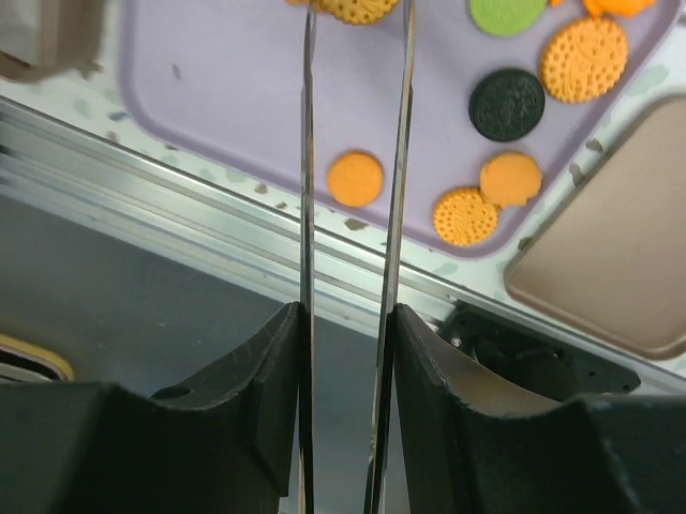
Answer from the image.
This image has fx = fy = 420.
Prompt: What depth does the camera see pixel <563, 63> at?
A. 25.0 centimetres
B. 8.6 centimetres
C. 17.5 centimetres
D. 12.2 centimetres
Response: A

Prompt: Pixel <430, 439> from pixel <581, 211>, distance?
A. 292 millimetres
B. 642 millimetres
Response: A

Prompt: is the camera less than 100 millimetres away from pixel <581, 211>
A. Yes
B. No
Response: B

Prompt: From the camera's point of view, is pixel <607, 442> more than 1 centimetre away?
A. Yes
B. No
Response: A

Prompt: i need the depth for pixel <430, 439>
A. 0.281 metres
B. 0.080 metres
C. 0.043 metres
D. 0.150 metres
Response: B

